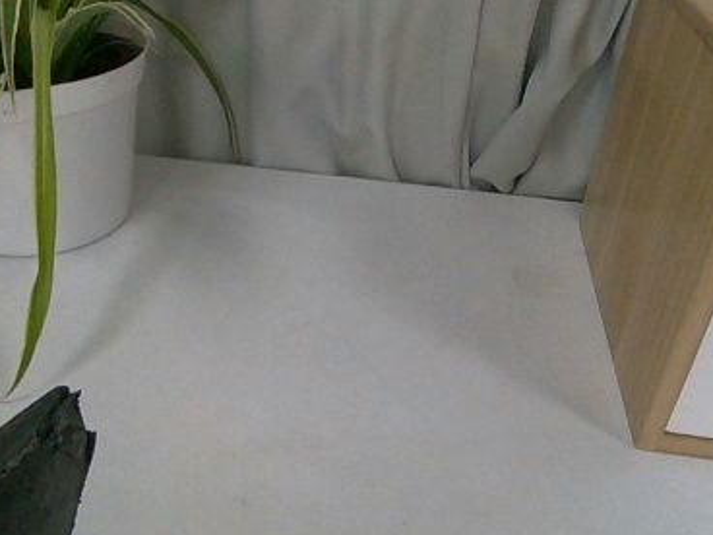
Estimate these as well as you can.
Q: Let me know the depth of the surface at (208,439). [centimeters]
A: 40.6 cm
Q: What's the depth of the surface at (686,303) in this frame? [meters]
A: 0.374 m
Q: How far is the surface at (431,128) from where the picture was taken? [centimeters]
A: 63.8 cm
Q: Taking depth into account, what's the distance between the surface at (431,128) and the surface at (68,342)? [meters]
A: 0.336 m
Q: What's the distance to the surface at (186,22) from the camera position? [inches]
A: 24.1 in
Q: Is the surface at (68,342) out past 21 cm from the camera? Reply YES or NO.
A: YES
